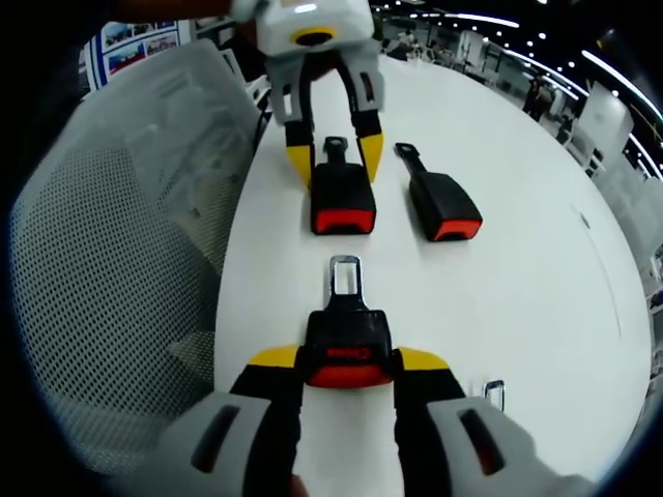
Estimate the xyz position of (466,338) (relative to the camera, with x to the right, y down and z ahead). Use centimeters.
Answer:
(9.7, 6.3, 13.5)

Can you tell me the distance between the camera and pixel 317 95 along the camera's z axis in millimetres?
369

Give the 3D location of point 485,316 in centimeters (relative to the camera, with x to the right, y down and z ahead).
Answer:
(11.9, 5.1, 14.3)

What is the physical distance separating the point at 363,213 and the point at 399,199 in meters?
0.066

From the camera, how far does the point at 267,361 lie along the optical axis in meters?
0.086

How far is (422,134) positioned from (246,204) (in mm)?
275

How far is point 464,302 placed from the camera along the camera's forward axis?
150mm

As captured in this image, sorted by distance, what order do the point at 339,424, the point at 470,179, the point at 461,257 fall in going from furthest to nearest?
the point at 470,179 > the point at 461,257 > the point at 339,424

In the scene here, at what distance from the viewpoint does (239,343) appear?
13.2 centimetres

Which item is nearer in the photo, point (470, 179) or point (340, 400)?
point (340, 400)

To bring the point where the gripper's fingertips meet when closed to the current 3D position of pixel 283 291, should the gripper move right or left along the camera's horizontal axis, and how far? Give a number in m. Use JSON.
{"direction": "left", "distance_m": 0.043}

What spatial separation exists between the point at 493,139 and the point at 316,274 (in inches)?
17.76

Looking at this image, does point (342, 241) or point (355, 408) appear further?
point (342, 241)

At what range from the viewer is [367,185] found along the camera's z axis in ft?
0.564

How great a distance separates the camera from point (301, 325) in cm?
14.1

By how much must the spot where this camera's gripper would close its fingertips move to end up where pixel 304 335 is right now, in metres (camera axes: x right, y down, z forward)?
(-0.026, -0.007, 0.012)

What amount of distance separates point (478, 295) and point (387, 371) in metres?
0.103

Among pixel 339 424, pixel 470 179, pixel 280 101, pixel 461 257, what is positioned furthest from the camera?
pixel 470 179

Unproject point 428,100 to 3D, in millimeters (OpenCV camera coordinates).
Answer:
(216, -365, 398)

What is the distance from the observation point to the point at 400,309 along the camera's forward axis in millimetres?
148

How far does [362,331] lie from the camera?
0.121m

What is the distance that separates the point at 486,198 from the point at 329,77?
0.549 meters

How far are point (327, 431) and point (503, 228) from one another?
0.253 m

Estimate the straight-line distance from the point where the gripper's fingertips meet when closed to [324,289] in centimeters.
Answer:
4.9

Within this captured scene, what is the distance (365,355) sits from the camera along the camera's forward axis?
0.362ft

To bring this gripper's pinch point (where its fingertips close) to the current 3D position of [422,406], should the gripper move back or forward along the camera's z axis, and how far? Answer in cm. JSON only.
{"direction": "back", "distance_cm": 6.9}

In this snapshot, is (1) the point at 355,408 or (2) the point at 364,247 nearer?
(1) the point at 355,408
